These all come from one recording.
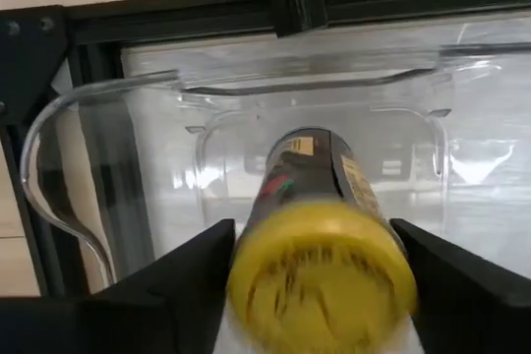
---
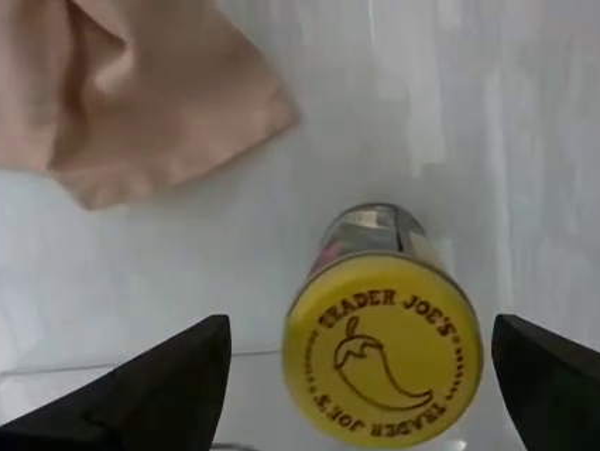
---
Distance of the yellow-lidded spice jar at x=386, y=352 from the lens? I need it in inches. Close to 4.4 in.
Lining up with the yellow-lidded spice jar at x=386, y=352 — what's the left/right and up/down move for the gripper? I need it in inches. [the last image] Roughly 0.2 in to the right and 0.2 in down.
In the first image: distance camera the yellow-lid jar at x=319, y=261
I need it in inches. Its depth is about 2.9 in.
